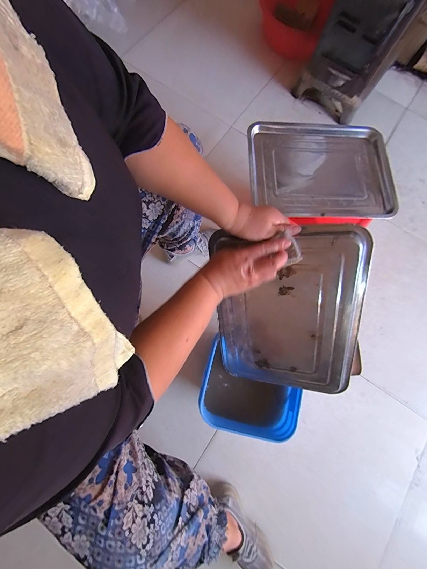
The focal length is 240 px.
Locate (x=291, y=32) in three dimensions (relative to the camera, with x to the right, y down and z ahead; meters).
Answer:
(0.345, -1.119, 1.046)

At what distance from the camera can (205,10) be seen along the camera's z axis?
1252 millimetres

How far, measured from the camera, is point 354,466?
0.738 m

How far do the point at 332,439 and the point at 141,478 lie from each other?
0.629 metres

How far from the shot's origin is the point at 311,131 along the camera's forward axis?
66.9 cm

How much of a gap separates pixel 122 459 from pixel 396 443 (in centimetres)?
85.9

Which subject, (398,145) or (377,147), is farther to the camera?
(398,145)

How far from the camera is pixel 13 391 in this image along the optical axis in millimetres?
131

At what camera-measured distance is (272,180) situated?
63.6 centimetres

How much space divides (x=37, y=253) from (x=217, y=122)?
1148 mm

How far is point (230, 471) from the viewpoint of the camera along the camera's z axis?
71.9 cm

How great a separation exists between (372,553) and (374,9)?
159.8 centimetres

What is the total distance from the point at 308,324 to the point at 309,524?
0.661m

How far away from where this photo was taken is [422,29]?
1.006 meters

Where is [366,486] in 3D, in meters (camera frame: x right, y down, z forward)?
(0.470, 0.621, 0.723)

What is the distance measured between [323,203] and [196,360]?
23.98 inches

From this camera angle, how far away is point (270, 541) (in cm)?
68.9

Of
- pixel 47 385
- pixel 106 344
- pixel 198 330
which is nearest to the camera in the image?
pixel 47 385

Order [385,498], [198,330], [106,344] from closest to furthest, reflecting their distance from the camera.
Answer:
[106,344], [198,330], [385,498]

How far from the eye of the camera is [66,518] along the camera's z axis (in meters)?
0.345

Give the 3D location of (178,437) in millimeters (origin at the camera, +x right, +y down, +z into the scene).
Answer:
(-109, 474, 729)

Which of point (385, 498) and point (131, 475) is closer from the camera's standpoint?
point (131, 475)

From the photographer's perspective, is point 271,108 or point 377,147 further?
point 271,108
